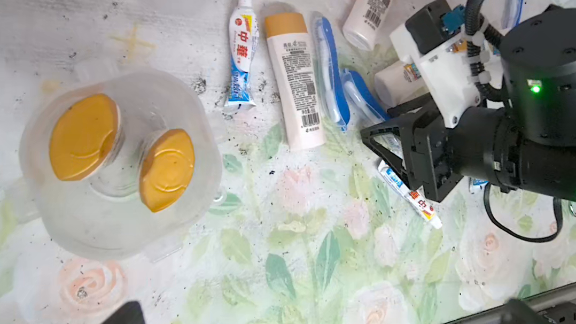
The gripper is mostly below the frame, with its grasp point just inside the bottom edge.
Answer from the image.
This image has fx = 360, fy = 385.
**Question:** What's the forward offset of the white bottle @ 290,46 from the fingertips along the tool axis (mm)? Number only.
**Answer:** 256

**Question:** I need to center on the white bottle @ 290,46. Shift left or right?
**Answer:** left

